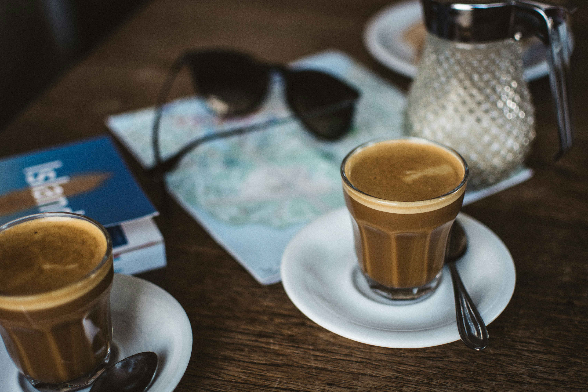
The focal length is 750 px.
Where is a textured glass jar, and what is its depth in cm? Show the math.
Location: (474, 104)
Endpoints: (427, 33), (508, 173)
Span in the image = sqrt((508 - 427)**2 + (173 - 33)**2) = 162 px
Actual span ~ 11.1 cm
Distance = focal length * actual span / span in the image = 750 * 11.1 / 162 = 51.4 cm
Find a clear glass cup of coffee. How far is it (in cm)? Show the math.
Location: (403, 212)
Endpoints: (400, 302), (407, 137)
Span in the image = sqrt((407 - 400)**2 + (302 - 137)**2) = 165 px
Actual span ~ 9.7 cm
Distance = focal length * actual span / span in the image = 750 * 9.7 / 165 = 44.1 cm
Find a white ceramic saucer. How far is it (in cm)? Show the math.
Location: (373, 314)
Endpoints: (281, 280), (511, 294)
Span in the image = sqrt((511 - 281)**2 + (294 - 280)**2) = 230 px
Actual span ~ 13.5 cm
Distance = focal length * actual span / span in the image = 750 * 13.5 / 230 = 44.0 cm
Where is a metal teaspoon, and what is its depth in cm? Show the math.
Location: (461, 297)
Endpoints: (453, 222), (475, 350)
Span in the image = sqrt((475 - 453)**2 + (350 - 222)**2) = 130 px
Actual span ~ 7.2 cm
Distance = focal length * actual span / span in the image = 750 * 7.2 / 130 = 41.5 cm
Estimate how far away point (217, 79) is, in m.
0.669
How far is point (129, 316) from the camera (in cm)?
42.6
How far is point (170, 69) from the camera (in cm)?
73.0
